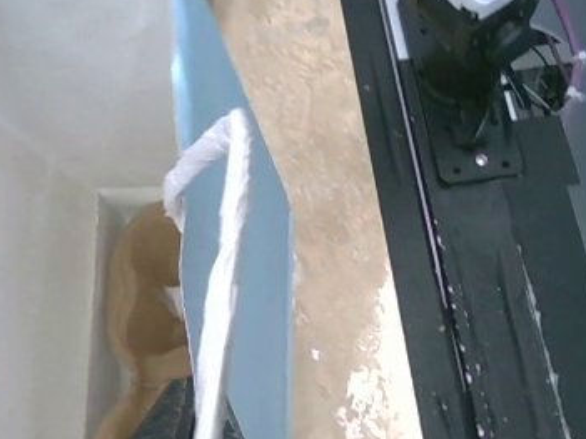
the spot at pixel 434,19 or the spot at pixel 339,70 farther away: the spot at pixel 339,70
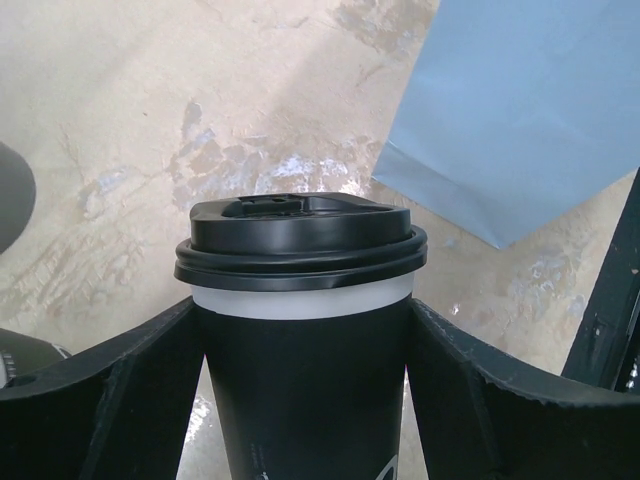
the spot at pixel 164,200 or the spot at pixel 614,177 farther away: the spot at pixel 164,200
